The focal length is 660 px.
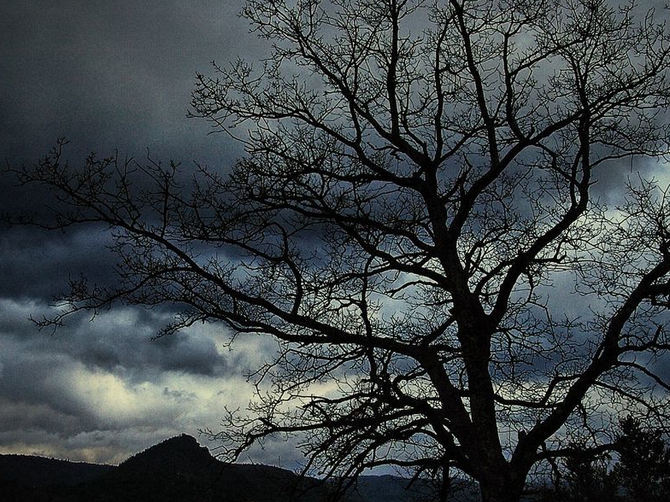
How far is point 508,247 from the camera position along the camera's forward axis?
1192 cm

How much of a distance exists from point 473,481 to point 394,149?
19.5 feet

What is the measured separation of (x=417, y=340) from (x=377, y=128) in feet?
12.6

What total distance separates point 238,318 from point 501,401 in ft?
14.6

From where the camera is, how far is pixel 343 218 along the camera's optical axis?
11064 millimetres

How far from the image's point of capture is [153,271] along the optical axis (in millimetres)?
10560

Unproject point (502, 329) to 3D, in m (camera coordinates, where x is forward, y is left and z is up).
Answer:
(11.07, -2.74, -1.32)

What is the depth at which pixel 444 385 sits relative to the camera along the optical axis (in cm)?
1100

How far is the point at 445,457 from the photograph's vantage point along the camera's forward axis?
10434 millimetres

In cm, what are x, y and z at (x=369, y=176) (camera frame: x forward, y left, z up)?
(1180, -59, 131)

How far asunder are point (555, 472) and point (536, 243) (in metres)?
3.74

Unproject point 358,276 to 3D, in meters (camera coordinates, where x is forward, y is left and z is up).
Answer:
(11.64, -0.40, -0.45)

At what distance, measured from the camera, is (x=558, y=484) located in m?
10.6

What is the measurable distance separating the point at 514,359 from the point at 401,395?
1963 mm

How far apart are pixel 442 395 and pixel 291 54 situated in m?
6.59

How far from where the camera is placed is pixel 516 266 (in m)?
11.3

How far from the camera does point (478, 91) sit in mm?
11571

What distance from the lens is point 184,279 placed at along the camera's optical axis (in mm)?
10750
